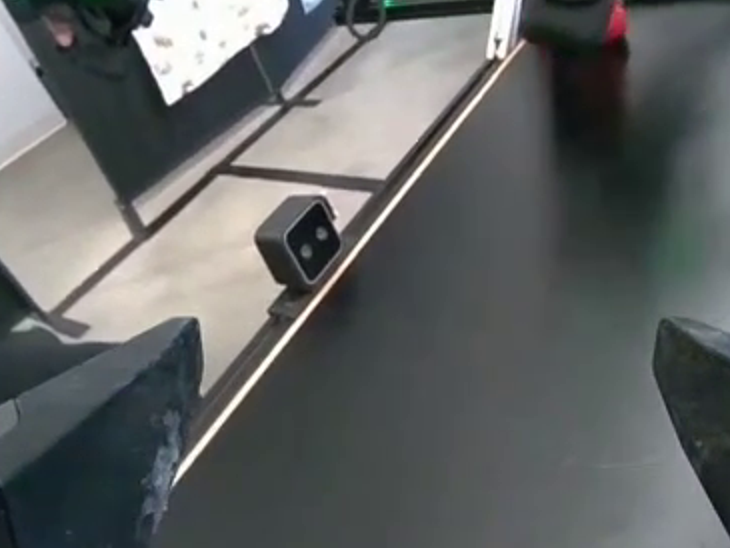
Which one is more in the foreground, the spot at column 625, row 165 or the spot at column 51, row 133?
the spot at column 625, row 165
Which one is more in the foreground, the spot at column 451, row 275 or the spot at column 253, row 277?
the spot at column 451, row 275
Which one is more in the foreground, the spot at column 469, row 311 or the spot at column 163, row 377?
the spot at column 163, row 377
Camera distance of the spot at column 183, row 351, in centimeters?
9.9 cm
